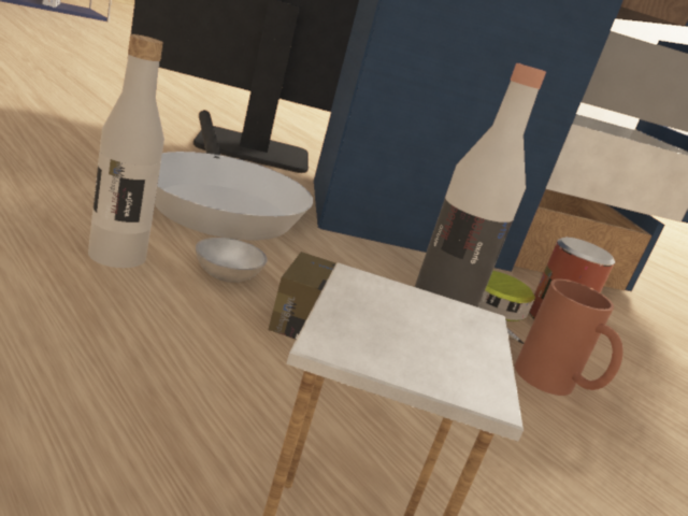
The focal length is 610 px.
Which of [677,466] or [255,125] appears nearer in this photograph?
[677,466]

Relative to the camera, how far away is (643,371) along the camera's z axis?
75.6 cm

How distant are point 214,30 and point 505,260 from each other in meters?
0.662

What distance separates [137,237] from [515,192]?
39.4cm

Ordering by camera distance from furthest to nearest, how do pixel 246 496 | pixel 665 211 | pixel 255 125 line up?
pixel 255 125, pixel 665 211, pixel 246 496

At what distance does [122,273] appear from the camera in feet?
2.086

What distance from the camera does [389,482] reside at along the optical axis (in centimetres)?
45.9

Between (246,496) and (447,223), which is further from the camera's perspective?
(447,223)

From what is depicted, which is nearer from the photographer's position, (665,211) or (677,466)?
(677,466)

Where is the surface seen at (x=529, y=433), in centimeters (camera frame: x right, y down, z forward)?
(17.2, 16.3, 56.7)

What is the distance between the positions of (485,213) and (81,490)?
0.438 meters

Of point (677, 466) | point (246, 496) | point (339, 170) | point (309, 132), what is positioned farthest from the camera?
point (309, 132)

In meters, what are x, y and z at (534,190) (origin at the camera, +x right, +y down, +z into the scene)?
(0.283, -0.100, 0.908)

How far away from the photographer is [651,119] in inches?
34.99

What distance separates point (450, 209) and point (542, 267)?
0.392 m

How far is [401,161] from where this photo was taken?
875mm

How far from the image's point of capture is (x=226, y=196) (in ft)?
3.014

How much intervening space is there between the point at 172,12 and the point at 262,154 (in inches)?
11.61

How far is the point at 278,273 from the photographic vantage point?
0.735 meters

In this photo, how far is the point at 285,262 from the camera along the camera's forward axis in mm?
767

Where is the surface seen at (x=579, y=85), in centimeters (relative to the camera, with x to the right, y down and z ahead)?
(32.7, -23.9, 84.9)

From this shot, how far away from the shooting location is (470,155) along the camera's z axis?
63.5 centimetres

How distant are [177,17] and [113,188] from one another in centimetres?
61.5
